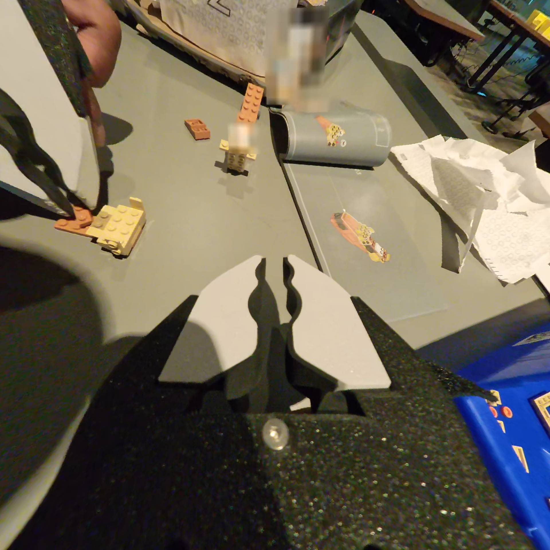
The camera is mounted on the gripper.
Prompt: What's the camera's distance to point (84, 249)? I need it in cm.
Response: 15.3cm.

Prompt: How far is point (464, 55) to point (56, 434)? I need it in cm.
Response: 638.3cm.

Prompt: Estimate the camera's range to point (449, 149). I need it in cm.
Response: 36.5cm.

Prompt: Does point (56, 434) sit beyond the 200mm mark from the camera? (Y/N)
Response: N.

